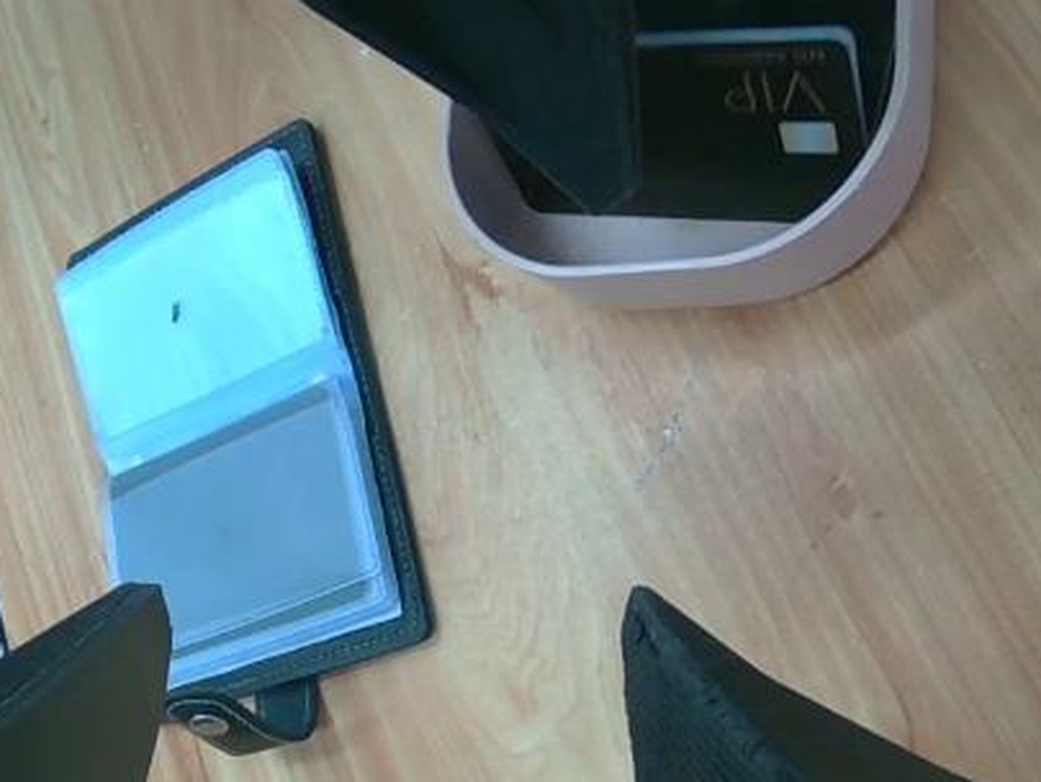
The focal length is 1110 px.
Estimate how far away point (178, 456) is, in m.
0.328
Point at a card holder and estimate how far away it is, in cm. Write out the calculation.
Location: (258, 523)
Edges: (177, 194), (308, 734)
Span in the image = sqrt((308 - 177)^2 + (734 - 194)^2) = 556 px
Real span ≈ 16.3 cm
Distance from the camera = focal length * real span / span in the image = 1110 * 16.3 / 556 = 32.5 cm
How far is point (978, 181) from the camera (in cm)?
23.6
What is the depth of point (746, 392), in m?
0.256
